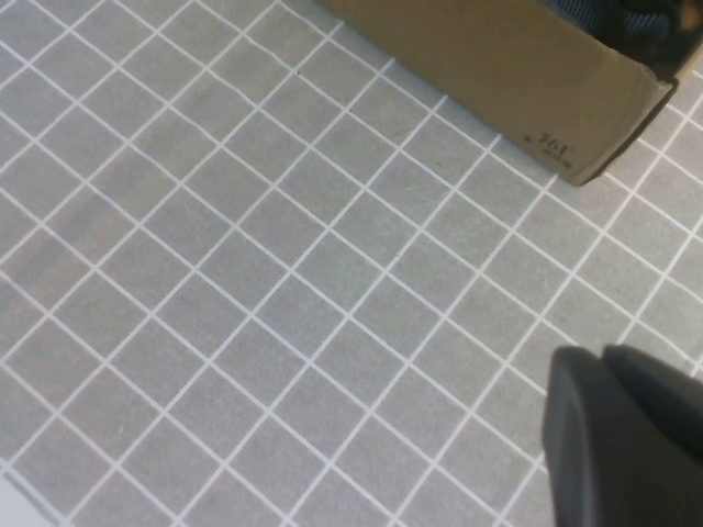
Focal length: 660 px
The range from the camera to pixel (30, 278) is 418 mm.
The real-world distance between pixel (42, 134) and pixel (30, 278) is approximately 103 mm.
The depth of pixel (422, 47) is 458 mm.
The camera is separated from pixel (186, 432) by 393 mm.
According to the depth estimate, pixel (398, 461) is 393 mm from the camera.
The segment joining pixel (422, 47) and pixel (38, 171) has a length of 271 mm.
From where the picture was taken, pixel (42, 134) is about 450 mm away.
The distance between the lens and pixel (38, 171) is 441 mm.
